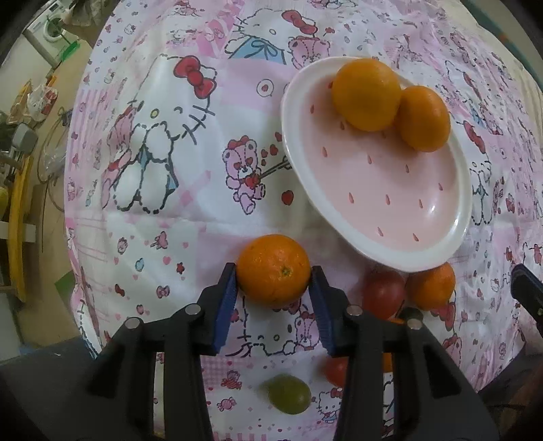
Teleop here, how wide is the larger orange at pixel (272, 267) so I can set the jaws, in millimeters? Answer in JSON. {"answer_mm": 40}
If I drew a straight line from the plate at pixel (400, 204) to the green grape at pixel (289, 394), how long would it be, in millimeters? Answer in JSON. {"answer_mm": 167}
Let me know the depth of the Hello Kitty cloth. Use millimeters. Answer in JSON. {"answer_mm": 118}
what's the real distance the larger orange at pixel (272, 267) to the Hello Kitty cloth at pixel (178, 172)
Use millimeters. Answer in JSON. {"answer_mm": 80}
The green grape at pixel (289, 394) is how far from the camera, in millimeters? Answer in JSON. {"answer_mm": 100}
